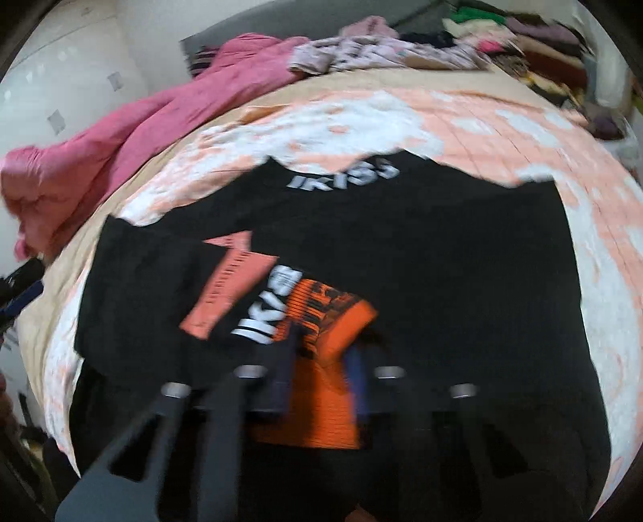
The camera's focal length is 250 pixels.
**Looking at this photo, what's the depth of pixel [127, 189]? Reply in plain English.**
47.8 cm or so.

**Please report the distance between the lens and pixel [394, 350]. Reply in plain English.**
Close to 11.2 cm.

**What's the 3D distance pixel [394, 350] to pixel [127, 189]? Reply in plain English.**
I'd say 69.3 cm.

